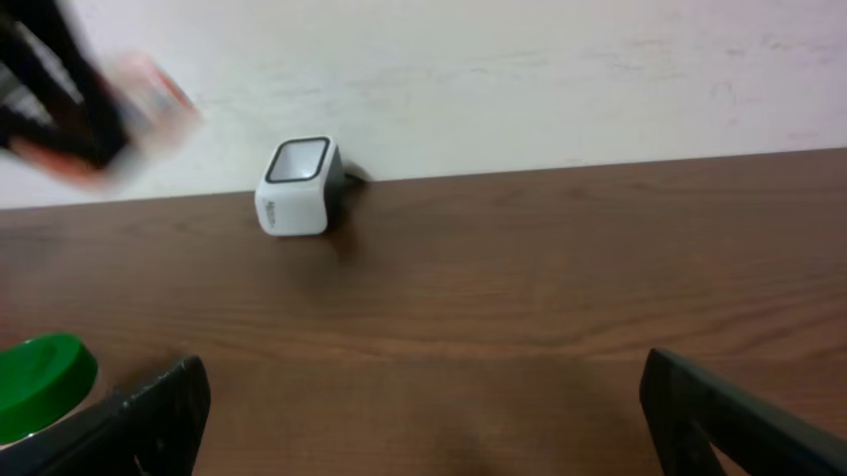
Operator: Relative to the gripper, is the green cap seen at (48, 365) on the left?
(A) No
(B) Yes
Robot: B
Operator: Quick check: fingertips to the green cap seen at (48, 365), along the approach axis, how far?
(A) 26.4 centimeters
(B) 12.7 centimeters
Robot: B
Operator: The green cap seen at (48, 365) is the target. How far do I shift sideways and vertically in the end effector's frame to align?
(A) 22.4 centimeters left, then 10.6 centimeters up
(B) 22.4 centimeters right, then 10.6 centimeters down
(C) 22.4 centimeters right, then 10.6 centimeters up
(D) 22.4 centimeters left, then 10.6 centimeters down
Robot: D
